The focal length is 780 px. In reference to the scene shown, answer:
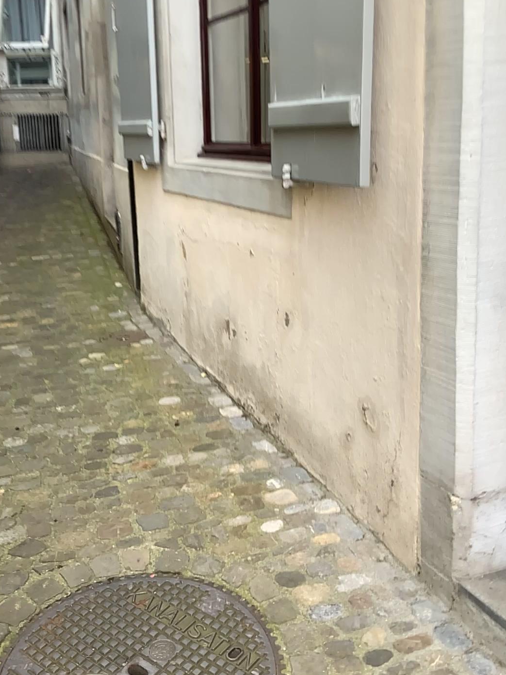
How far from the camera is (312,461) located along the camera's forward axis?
2.77 metres

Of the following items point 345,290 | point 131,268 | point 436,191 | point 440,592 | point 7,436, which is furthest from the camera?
point 131,268

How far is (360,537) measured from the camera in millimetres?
2423

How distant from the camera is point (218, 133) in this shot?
406 centimetres

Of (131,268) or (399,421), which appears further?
(131,268)

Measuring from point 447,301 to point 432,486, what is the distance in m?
0.53

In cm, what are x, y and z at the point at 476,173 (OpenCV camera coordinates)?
(52, -38, 181)

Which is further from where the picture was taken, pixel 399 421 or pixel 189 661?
pixel 399 421

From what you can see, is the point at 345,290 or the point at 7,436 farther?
the point at 7,436

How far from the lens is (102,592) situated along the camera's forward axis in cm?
221

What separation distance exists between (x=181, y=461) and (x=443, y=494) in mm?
1089

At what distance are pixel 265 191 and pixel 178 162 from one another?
1.01 m

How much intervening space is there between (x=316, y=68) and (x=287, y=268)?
0.73m

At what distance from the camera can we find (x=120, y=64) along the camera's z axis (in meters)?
3.95

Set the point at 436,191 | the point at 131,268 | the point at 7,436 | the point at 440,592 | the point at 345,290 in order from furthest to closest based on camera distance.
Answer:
the point at 131,268 > the point at 7,436 > the point at 345,290 > the point at 440,592 > the point at 436,191

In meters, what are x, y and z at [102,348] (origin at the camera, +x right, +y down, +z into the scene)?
(-0.77, 0.06, 3.94)

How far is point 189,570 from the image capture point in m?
2.30

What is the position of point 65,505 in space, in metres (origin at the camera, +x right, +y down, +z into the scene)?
(-0.62, 0.56, 2.60)

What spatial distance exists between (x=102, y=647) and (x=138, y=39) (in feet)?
9.61

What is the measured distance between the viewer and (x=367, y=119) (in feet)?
6.61

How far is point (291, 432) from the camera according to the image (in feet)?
9.57

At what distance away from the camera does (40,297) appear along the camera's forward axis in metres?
4.75

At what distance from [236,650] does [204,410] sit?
1.36 meters
